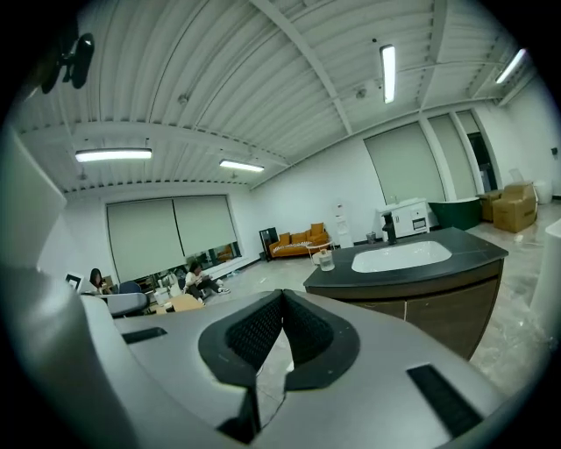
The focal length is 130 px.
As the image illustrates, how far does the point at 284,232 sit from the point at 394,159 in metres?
3.749

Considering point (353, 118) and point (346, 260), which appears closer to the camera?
point (346, 260)

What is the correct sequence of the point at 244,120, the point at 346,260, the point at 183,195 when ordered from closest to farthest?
the point at 346,260 → the point at 244,120 → the point at 183,195

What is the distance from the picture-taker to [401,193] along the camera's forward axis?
7.823 feet

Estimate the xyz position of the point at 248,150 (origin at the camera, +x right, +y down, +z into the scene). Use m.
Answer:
(-0.736, -1.597, 2.534)

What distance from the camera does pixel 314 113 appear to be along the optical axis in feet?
6.598

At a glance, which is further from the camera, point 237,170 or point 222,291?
point 237,170

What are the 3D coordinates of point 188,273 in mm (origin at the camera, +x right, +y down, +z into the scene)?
(-1927, 973, 2280)

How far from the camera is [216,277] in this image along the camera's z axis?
3.435 m

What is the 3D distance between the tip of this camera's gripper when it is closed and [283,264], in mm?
3549

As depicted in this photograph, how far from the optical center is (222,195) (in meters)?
4.178

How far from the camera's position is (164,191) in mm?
2663

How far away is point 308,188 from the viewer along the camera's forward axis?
368.3cm

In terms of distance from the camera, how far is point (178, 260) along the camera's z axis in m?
2.866

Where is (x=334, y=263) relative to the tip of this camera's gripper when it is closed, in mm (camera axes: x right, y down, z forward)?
(286, 154, 573)

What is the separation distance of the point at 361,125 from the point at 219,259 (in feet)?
17.476

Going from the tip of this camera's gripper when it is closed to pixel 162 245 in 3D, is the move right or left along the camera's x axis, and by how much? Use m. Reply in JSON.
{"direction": "left", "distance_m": 3.029}

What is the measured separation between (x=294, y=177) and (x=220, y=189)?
2395mm

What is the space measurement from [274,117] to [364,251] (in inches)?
97.72

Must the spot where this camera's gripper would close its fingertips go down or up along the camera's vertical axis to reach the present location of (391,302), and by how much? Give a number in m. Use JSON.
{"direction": "down", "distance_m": 0.185}

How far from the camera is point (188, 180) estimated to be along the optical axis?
3.089 metres

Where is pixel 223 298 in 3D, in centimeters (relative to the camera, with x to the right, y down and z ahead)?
(-115.2, 140.1, 221.9)

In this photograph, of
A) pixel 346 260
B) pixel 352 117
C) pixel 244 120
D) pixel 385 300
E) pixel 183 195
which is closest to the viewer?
pixel 385 300

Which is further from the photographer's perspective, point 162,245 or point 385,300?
point 162,245

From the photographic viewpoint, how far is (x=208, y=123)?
1586 millimetres

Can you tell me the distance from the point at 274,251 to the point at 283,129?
3.233m

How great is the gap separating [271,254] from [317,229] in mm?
1658
